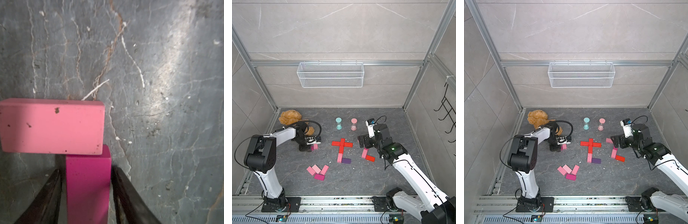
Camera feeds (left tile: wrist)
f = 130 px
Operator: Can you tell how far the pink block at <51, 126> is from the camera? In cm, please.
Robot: 6.6 centimetres
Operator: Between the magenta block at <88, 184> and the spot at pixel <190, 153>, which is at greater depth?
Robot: The spot at pixel <190, 153>
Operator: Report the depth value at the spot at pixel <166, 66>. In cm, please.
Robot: 8.6 centimetres
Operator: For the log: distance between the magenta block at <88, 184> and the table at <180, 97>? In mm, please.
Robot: 80 millimetres
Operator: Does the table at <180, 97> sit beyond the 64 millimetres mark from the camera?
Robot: Yes
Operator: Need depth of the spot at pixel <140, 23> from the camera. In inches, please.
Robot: 3.0 inches
